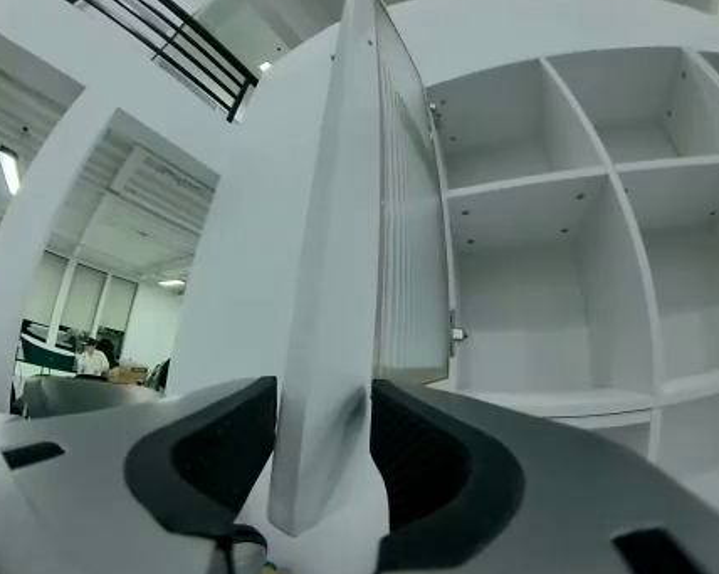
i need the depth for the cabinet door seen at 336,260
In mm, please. Roughly 106 mm.
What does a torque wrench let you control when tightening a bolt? The amount of torque applied
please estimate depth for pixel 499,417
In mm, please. Roughly 65 mm.
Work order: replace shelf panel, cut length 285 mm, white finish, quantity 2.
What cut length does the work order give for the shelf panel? The work order gives a cut length of 285 mm.
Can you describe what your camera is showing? My gripper is at the edge of an open white door with a ribbed panel, beside empty white shelves, with a room and a person in the background.
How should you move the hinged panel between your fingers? Slowly, following its hinge arc
